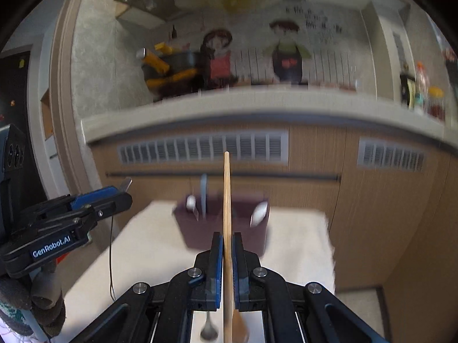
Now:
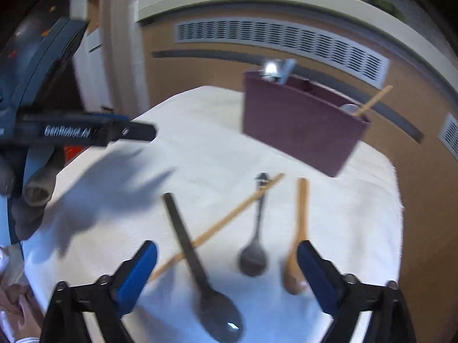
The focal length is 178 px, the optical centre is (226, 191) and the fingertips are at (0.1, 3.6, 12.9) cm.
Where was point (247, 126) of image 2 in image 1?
[188, 245]
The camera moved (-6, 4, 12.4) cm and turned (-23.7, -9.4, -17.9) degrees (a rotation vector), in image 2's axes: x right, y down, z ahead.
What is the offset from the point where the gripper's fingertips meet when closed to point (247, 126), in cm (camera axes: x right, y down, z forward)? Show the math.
Same point in image 1: (188, 245)
Lens distortion: too large to triangulate
Estimated depth ≈ 26.8 cm
Right of the camera ≈ 3.2 cm
Down from the camera ≈ -10.2 cm
Offset = (right, down, depth) − fingertips = (3.2, -10.2, 26.8) − (0.1, 3.6, 12.9) = (3.1, -13.8, 13.9) cm
Between the fingers? no
